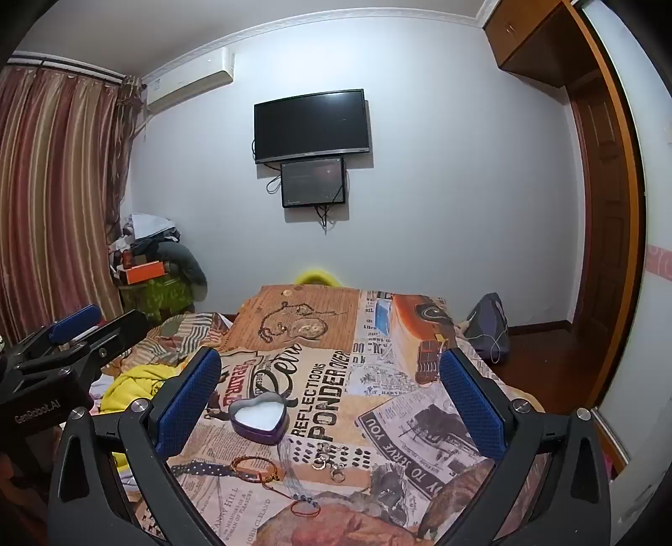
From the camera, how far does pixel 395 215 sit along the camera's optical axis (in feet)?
5.08

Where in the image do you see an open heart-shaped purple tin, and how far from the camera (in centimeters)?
(256,420), 37.1 centimeters

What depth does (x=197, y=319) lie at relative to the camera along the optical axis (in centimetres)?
120.7

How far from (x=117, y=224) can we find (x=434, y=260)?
2.57 metres

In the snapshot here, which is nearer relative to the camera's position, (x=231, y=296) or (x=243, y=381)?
(x=243, y=381)

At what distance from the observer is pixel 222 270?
1820 mm

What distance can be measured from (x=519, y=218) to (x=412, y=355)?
1455 mm

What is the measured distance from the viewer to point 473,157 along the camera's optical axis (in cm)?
136.3

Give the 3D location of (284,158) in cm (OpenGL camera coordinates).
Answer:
(-26.8, 75.3, -149.1)

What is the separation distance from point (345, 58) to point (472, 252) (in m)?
1.60

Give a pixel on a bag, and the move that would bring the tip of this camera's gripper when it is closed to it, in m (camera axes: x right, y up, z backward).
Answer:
[489,324], offset (1.011, -0.249, -1.242)

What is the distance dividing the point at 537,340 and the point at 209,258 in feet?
8.49

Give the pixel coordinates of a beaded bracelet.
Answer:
[254,466]

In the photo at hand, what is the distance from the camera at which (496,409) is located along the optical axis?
0.221ft

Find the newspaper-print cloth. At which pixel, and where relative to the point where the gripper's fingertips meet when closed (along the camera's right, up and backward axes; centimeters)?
[420,420], offset (16.0, -20.9, -25.0)

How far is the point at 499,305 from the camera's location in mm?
1419

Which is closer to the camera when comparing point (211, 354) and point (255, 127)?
point (211, 354)

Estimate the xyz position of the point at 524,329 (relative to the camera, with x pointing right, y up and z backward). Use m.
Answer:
(1.538, -0.402, -1.562)

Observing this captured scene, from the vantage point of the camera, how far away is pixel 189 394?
3.39 inches

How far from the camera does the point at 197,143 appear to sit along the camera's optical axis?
5.299 feet

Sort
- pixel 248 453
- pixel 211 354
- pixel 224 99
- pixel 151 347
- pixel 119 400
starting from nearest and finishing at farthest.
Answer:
pixel 211 354 < pixel 248 453 < pixel 119 400 < pixel 151 347 < pixel 224 99
